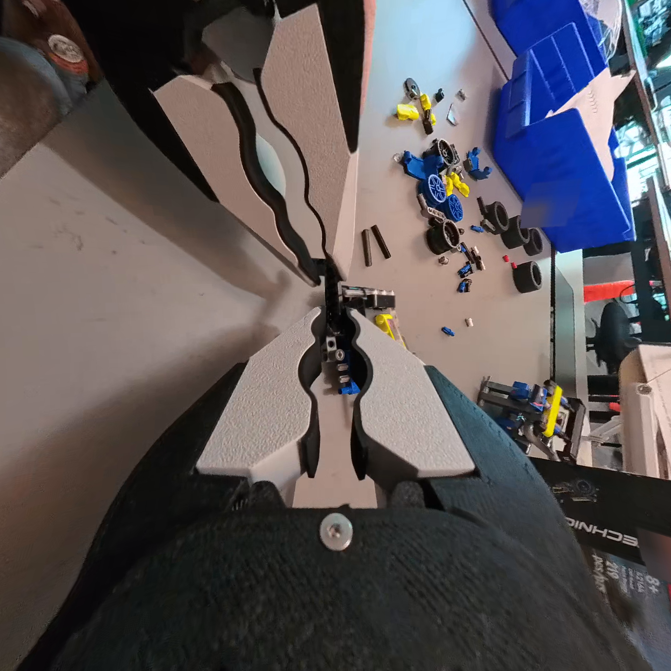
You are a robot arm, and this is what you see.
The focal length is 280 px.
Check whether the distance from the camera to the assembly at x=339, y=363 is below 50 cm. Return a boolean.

True

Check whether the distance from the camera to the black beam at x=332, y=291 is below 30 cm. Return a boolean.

True

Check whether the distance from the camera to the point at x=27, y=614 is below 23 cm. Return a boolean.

True

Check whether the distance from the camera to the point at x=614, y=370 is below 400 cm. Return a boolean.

True

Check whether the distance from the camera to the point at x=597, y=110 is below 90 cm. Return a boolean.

True

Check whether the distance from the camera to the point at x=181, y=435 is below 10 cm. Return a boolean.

True

